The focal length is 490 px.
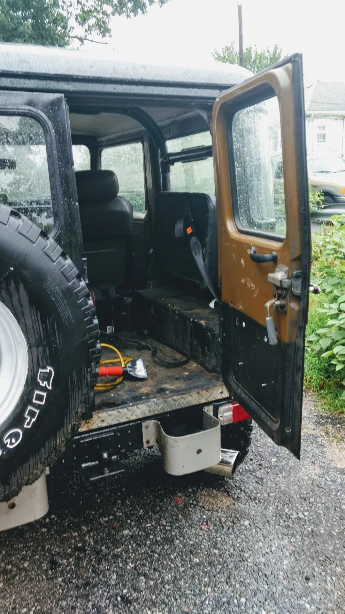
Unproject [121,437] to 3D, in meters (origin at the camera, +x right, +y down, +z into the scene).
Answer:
(-0.24, 0.62, 2.36)

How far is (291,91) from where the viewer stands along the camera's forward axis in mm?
1761

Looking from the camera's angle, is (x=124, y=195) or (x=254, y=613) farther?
(x=124, y=195)

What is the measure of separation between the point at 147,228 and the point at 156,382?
1.95 metres

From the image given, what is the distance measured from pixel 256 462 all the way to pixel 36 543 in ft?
4.73

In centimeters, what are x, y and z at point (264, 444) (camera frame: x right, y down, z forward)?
(64, 97, 347)

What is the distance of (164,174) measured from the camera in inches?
159

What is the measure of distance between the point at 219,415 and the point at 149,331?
1.13 metres

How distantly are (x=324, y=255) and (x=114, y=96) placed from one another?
2856 mm

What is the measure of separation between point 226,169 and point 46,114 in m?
0.87

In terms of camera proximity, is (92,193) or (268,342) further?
(92,193)

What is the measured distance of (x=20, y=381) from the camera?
1843 millimetres

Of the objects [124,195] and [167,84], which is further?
[124,195]

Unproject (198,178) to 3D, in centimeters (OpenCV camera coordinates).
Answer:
(18, -89, 342)

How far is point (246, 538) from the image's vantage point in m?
2.55

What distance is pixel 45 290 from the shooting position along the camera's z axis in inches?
70.6

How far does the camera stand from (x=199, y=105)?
261 cm

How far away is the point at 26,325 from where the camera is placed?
1.79 metres

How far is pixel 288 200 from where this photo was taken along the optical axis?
6.12 feet

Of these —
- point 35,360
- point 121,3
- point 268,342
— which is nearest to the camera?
point 35,360

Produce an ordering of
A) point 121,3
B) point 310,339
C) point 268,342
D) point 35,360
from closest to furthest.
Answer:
point 35,360 < point 268,342 < point 310,339 < point 121,3

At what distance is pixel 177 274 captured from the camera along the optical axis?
3.58 metres

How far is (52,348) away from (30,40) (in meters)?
14.8
